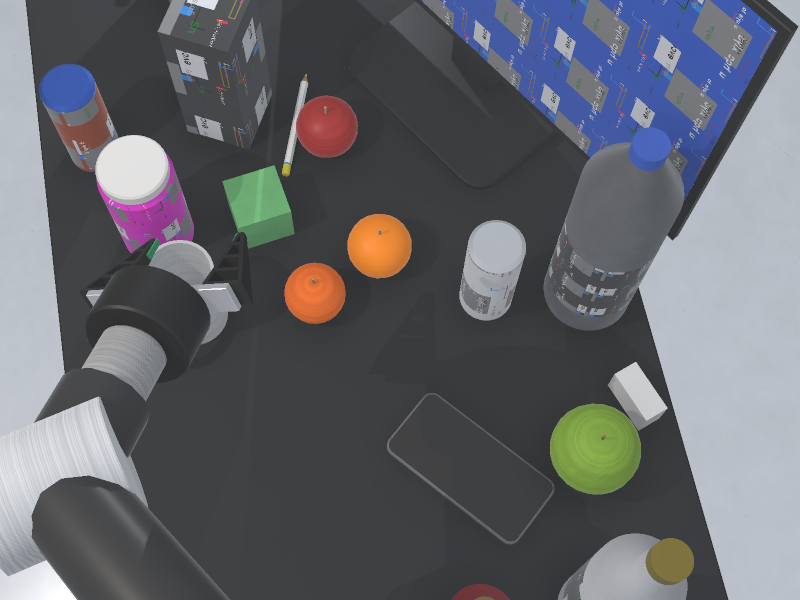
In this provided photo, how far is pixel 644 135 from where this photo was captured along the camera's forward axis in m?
0.934

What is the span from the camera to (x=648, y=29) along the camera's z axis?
95.8 cm

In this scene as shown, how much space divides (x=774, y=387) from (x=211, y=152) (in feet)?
3.560

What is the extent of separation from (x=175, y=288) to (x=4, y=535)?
0.662ft

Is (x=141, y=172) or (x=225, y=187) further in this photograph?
(x=225, y=187)

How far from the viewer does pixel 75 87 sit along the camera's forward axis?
1143 mm

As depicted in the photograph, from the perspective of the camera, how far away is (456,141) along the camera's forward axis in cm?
126.9

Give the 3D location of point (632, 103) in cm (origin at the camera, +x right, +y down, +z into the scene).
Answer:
(20.3, -17.2, 105.2)

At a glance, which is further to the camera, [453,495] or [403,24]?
[403,24]

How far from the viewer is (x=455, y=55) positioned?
50.75 inches

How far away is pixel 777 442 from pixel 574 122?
94.9 centimetres

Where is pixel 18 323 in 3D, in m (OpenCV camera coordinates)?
(-0.620, 0.038, 1.954)

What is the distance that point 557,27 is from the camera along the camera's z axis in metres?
1.065

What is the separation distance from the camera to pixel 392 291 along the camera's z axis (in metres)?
1.218

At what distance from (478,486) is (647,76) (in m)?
0.410

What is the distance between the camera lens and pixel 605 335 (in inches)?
47.44

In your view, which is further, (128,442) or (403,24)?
(403,24)

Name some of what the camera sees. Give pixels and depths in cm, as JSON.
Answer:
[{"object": "block", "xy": [637, 396], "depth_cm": 114.4}, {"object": "box", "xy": [218, 67], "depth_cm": 112.8}]
